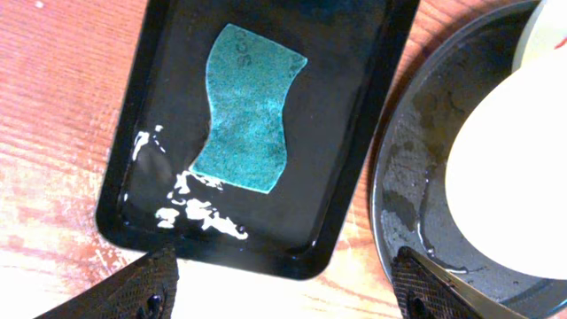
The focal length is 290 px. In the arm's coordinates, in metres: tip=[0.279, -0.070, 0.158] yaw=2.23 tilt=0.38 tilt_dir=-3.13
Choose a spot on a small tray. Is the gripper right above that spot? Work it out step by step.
Small tray: pixel (347, 34)
Going straight down, the gripper lands at: (241, 171)
Offset right in the picture ≈ 0.095 m
Offset up in the picture ≈ 0.119 m
Picture right, in the arm's axes = (cos(yaw), sin(yaw)) = (cos(2.23), sin(2.23)) = (-0.612, 0.790)
Picture up, in the arm's axes = (-sin(yaw), cos(yaw)) = (-0.790, -0.612)
Move = offset right × picture right + offset up × picture up = 0.095 × (-0.612, 0.790) + 0.119 × (-0.790, -0.612) = (-0.152, 0.002) m
Target = tip + move = (0.279, -0.070) + (-0.152, 0.002) = (0.127, -0.068) m
Length of the move = √((-0.152)² + 0.002²) = 0.152 m
Lined up (within 0.02 m)? 0.152 ≥ 0.02, so no
